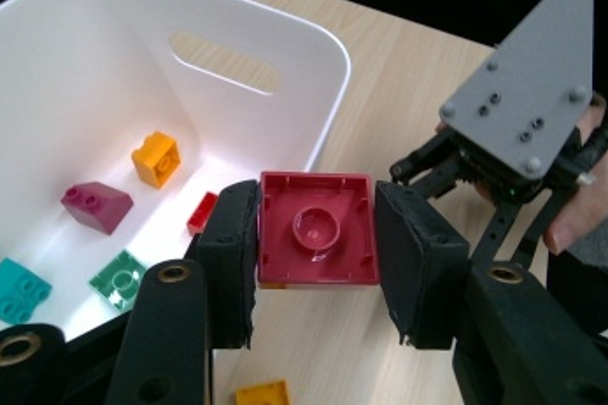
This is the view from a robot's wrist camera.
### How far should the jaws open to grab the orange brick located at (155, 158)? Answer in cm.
Approx. 4.1 cm

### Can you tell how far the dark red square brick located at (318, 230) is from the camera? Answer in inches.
Approx. 3.8 in

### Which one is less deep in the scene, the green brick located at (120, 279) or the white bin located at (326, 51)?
The white bin

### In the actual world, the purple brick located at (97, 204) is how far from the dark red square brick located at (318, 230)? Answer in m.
Approx. 0.219 m

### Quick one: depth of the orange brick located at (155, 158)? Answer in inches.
Approx. 11.4 in

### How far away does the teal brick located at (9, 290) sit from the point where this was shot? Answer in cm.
Approx. 23.0 cm

